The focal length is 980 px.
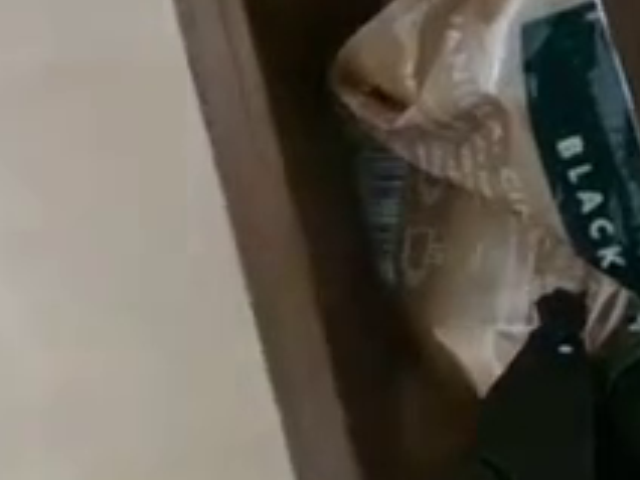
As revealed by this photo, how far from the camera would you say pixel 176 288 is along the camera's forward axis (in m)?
0.164

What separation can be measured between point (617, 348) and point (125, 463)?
0.104m

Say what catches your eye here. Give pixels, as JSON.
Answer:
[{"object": "dark band", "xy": [596, 164]}]

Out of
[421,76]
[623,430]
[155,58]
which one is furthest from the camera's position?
[155,58]

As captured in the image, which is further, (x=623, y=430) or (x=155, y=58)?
(x=155, y=58)

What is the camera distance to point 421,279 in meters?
0.109

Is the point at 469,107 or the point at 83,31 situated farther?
the point at 83,31

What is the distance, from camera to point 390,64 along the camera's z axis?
0.105 meters

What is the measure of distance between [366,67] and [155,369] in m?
0.079

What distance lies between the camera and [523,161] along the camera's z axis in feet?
0.317

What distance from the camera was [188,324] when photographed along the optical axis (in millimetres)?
165

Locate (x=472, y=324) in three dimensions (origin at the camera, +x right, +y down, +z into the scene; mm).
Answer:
(17, 9, 105)

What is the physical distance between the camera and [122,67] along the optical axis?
0.517ft

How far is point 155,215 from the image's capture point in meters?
0.162

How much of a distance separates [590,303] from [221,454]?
0.296 feet

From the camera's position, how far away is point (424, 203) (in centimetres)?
10.8

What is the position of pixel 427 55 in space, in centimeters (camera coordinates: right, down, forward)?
(1.1, -1.9, 10.1)
